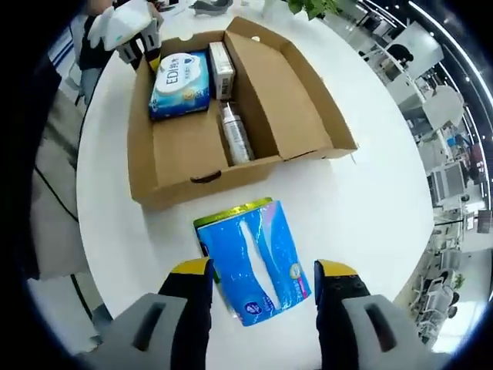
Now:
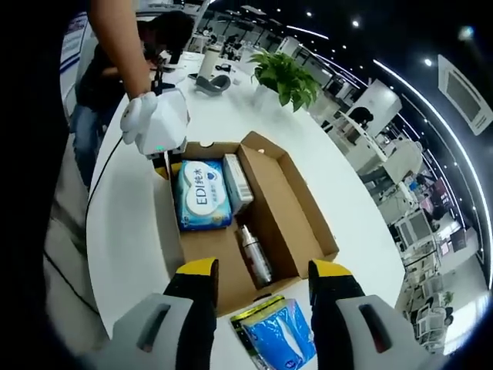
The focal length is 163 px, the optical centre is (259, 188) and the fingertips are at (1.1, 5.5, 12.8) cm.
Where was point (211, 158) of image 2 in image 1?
[194, 50]
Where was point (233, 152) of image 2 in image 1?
[218, 40]
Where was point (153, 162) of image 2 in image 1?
[132, 64]
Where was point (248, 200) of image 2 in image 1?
[226, 73]
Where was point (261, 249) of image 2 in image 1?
[243, 129]
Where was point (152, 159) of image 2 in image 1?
[130, 62]
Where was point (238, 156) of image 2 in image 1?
[224, 42]
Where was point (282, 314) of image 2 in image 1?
[252, 217]
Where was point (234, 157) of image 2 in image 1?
[220, 44]
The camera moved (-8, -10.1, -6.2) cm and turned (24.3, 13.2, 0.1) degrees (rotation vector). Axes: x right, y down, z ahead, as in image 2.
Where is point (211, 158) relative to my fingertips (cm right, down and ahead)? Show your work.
Match in image 1: (194, 50)
Lens distortion: too large to triangulate
Estimated depth ≈ 33.3 cm
Right of the camera ≈ -10.3 cm
Down from the camera ≈ -6.4 cm
From the fingertips = (right, down, depth) - fingertips = (-10.3, -6.4, 33.3) - (1.1, 5.5, 12.8) = (-11.4, -11.9, 20.5) cm
If I closed now, would that point be between the fingertips? no
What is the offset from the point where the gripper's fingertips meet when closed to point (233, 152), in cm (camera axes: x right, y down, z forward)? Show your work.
Match in image 1: (218, 40)
Lens distortion: too large to triangulate
Estimated depth ≈ 34.8 cm
Right of the camera ≈ -5.8 cm
Down from the camera ≈ -7.9 cm
From the fingertips = (right, down, depth) - fingertips = (-5.8, -7.9, 34.8) - (1.1, 5.5, 12.8) = (-6.9, -13.4, 22.0) cm
If I closed now, would that point be between the fingertips? no
